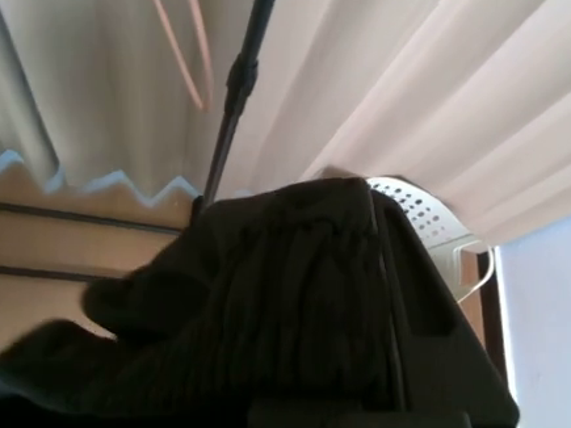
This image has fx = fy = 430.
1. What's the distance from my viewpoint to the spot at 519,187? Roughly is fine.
107 cm.
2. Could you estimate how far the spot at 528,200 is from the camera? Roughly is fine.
112 cm.
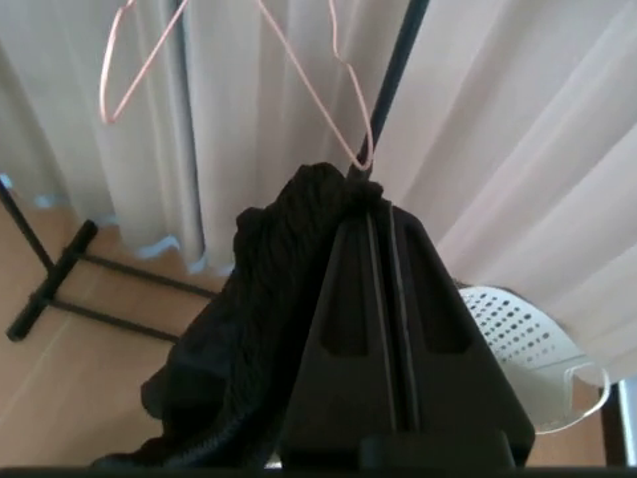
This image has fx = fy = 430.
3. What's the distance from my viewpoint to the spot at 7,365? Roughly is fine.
120 cm.
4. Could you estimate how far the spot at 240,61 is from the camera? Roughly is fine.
81 cm.
